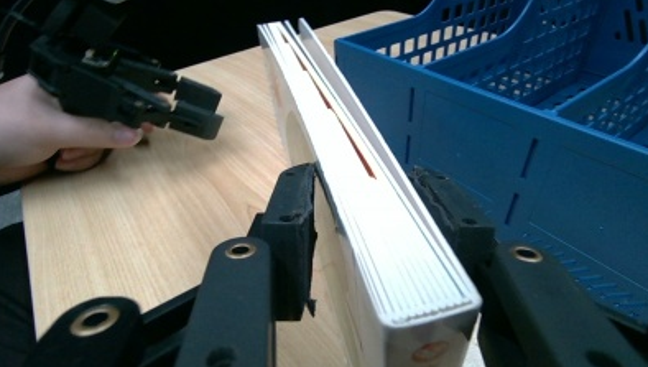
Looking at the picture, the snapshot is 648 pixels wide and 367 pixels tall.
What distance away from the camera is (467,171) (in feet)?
0.716

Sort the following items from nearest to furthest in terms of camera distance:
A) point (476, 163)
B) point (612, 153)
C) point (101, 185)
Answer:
point (612, 153), point (476, 163), point (101, 185)

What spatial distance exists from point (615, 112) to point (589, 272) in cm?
11.9

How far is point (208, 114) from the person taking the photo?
0.972 ft

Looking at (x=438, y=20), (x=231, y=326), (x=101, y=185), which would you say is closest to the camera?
(x=231, y=326)

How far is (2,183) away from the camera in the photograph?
0.300 meters

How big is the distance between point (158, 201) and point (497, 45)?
0.279m

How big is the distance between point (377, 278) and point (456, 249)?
0.020 m

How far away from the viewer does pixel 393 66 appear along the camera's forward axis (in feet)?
0.755

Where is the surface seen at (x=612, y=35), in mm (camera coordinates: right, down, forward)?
(275, -141, 332)

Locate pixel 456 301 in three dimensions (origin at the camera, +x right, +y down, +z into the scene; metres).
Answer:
(0.024, 0.022, 0.064)

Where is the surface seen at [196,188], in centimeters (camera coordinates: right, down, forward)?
(-10.1, 0.4, 28.7)

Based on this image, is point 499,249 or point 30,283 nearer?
point 499,249

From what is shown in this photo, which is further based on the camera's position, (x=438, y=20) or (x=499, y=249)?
(x=438, y=20)

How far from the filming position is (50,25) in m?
0.247

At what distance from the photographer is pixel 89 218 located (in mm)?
270

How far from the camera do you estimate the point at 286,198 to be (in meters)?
0.086

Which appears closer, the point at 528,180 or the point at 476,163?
the point at 528,180

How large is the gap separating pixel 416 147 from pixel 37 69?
269 mm

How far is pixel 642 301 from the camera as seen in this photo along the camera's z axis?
0.535 ft

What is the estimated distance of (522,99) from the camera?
1.054 feet

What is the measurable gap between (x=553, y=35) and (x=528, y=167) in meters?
0.185

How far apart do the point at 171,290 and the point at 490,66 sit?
27.1cm
